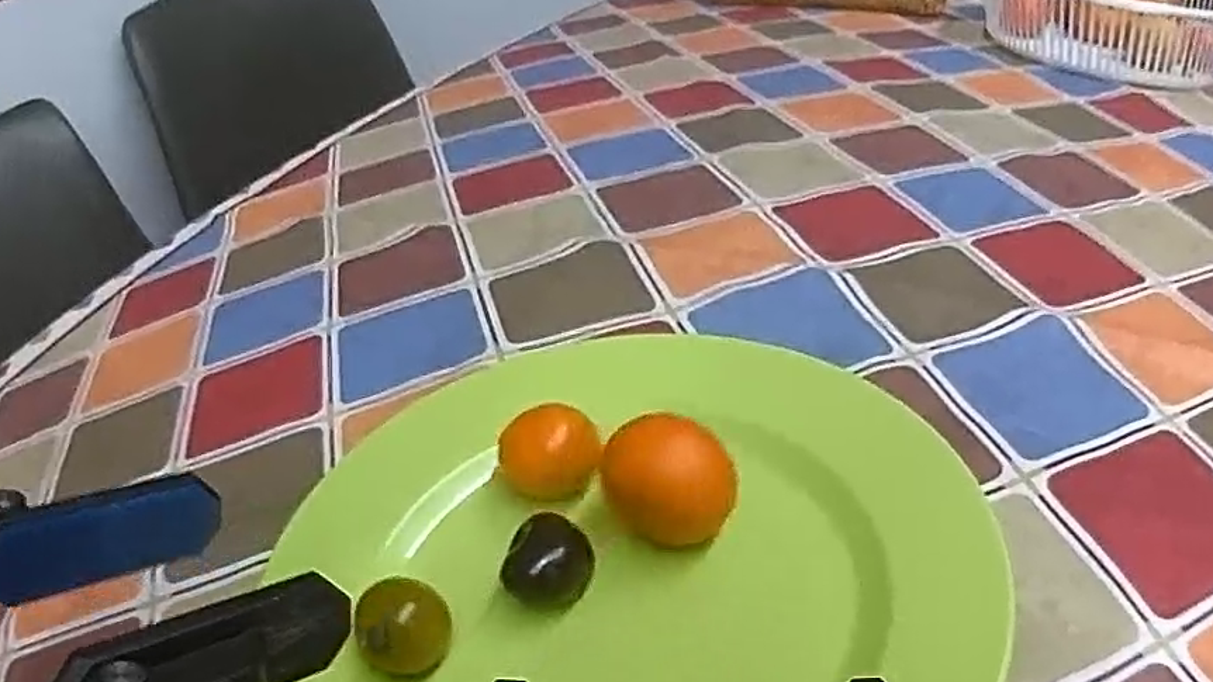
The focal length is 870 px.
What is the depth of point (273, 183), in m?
0.565
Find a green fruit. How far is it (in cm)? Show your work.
Location: (404, 626)
Endpoints: (402, 578), (402, 677)
Size in the image = 677 - 578 = 99 px
Real size: about 2.7 cm
Depth = focal length * real size / size in the image = 870 * 2.7 / 99 = 23.7 cm
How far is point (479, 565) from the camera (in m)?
0.265
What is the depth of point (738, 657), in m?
0.233
